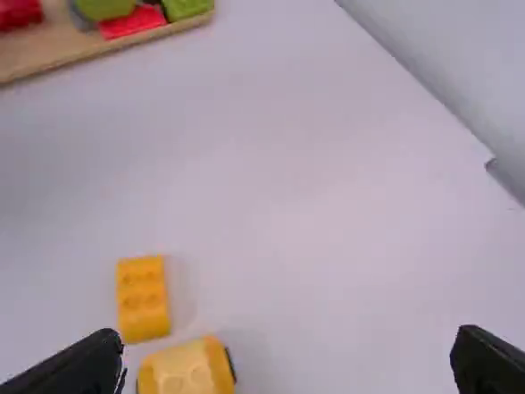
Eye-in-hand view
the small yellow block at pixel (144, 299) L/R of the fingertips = Left
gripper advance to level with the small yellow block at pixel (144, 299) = 12.3 cm
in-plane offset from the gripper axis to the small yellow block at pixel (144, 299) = 10.1 cm to the left, 8.4 cm down
